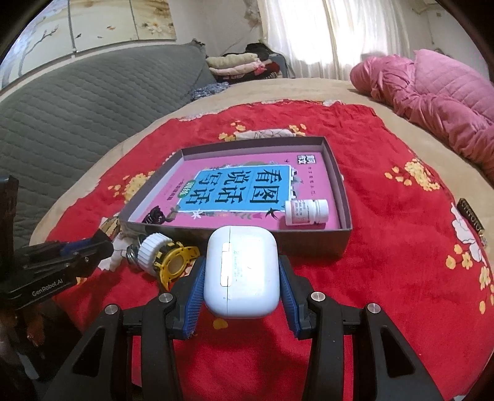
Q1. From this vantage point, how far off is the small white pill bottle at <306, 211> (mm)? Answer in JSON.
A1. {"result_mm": 187}

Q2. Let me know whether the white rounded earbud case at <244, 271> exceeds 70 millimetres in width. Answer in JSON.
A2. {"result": false}

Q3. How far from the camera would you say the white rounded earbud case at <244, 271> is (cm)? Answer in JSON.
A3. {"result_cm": 9.6}

